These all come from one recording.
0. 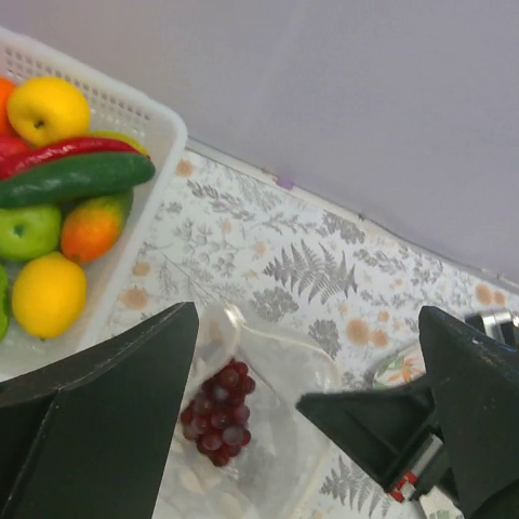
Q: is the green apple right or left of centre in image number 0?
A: left
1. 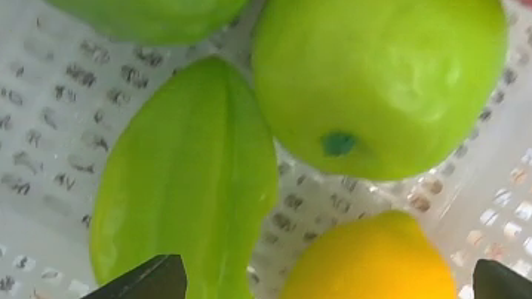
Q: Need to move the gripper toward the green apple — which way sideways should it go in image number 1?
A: right
